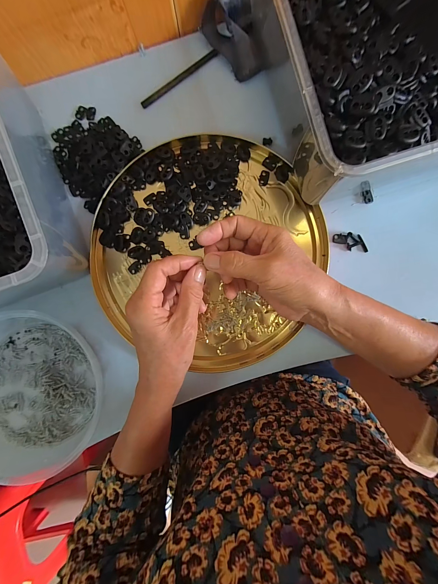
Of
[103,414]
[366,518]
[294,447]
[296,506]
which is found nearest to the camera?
[366,518]

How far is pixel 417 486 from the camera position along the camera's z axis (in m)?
0.175

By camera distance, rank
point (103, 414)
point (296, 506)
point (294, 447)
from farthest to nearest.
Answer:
point (103, 414), point (294, 447), point (296, 506)

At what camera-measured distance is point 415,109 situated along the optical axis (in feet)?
0.821

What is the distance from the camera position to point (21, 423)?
1.050 feet

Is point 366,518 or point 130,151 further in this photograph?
point 130,151

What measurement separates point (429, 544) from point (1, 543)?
0.890m

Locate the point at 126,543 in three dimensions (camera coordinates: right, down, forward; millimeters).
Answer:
(-92, 250, 249)

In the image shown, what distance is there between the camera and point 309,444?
0.259m

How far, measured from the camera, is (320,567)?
0.159 meters

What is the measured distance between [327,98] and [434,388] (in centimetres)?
30.3

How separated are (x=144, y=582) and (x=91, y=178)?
40.2cm

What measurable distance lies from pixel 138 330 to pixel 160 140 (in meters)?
0.271

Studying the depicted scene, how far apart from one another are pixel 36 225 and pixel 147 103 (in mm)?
252

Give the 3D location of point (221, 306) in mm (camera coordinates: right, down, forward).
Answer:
(3, 18, 330)

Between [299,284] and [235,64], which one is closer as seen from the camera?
[299,284]

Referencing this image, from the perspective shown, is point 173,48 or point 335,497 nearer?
point 335,497

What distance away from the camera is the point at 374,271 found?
1.080 ft

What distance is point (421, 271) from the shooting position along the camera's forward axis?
1.072 ft

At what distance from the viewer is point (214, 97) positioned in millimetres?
340

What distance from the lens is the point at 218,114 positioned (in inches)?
13.47

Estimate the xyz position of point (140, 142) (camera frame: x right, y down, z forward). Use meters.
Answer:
(-0.106, -0.202, 0.338)

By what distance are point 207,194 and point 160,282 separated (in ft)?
0.507
